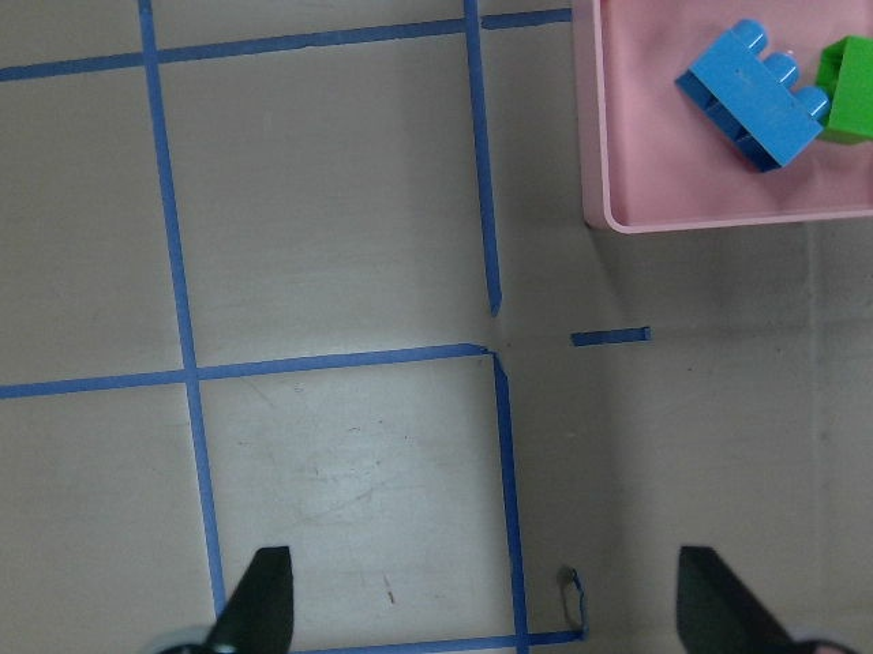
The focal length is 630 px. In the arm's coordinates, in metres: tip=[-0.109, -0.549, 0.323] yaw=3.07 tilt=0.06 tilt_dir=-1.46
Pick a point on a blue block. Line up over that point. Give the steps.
Blue block: pixel (741, 89)
Where the gripper would land: (464, 381)
Offset right in the image ≈ 0.190 m
Offset up in the image ≈ 0.203 m
Image right, in the arm's axes = (cos(yaw), sin(yaw)) = (cos(3.07), sin(3.07)) = (-0.997, 0.072)
Image up, in the arm's axes = (-sin(yaw), cos(yaw)) = (-0.072, -0.997)
Move = offset right × image right + offset up × image up = 0.190 × (-0.997, 0.072) + 0.203 × (-0.072, -0.997) = (-0.204, -0.189) m
New position = tip + move = (-0.109, -0.549) + (-0.204, -0.189) = (-0.313, -0.738) m
Length of the move = √((-0.204)² + (-0.189)²) = 0.278 m
Lined up already (within 0.02 m)? 0.278 ≥ 0.02, so no
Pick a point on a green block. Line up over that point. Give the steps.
Green block: pixel (843, 78)
Where the gripper would land: (464, 381)
Offset right in the image ≈ 0.260 m
Offset up in the image ≈ 0.209 m
Image right, in the arm's axes = (cos(yaw), sin(yaw)) = (cos(3.07), sin(3.07)) = (-0.997, 0.072)
Image up, in the arm's axes = (-sin(yaw), cos(yaw)) = (-0.072, -0.997)
Move = offset right × image right + offset up × image up = 0.260 × (-0.997, 0.072) + 0.209 × (-0.072, -0.997) = (-0.274, -0.190) m
New position = tip + move = (-0.109, -0.549) + (-0.274, -0.190) = (-0.383, -0.739) m
Length of the move = √((-0.274)² + (-0.190)²) = 0.333 m
Lined up already (within 0.02 m)? 0.333 ≥ 0.02, so no
